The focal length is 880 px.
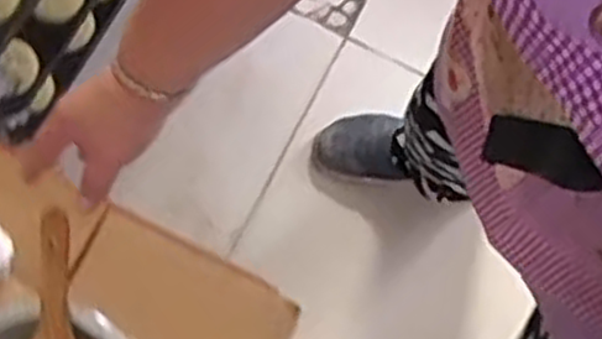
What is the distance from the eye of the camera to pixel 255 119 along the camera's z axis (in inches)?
53.28

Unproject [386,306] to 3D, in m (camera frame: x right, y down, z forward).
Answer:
(0.126, 0.206, 1.340)

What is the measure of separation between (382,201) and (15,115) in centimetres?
59.2

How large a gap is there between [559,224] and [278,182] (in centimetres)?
81.9

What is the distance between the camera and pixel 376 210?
1.385 metres

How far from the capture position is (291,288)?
4.365 ft

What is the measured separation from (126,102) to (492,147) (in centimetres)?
24.2

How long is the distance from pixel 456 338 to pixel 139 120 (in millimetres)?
857

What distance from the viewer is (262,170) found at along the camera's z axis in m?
1.368

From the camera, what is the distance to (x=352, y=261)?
1356mm

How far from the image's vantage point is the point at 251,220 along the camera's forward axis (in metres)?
1.353

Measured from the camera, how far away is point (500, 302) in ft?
4.435

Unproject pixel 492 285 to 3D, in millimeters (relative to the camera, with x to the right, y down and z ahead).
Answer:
(285, 175, 1361)

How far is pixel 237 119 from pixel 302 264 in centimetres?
24.1

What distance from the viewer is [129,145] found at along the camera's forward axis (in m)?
0.602

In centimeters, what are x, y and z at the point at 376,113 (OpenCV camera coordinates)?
(11.3, -8.5, 136.8)

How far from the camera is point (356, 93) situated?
138.0cm
